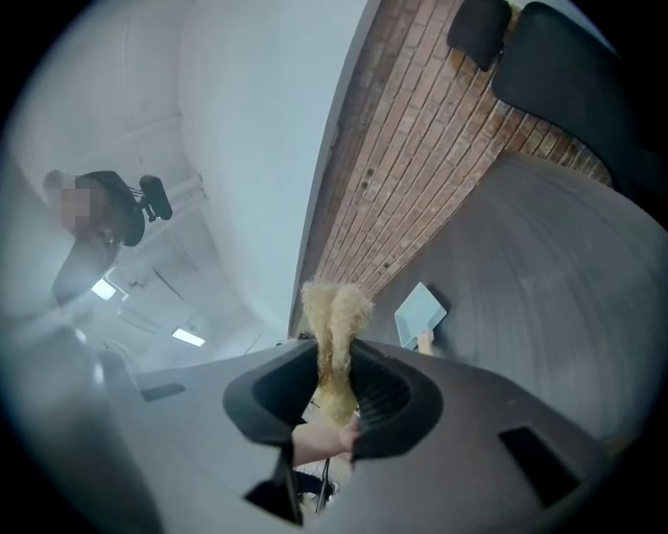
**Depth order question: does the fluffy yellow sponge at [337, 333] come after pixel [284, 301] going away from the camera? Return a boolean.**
false

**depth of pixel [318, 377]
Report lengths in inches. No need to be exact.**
4 inches

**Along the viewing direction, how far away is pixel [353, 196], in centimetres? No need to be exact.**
83 centimetres

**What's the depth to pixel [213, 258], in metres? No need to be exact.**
2.32 metres

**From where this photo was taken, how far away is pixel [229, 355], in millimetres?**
3022 millimetres

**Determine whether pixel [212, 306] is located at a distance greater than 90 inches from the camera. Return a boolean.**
true

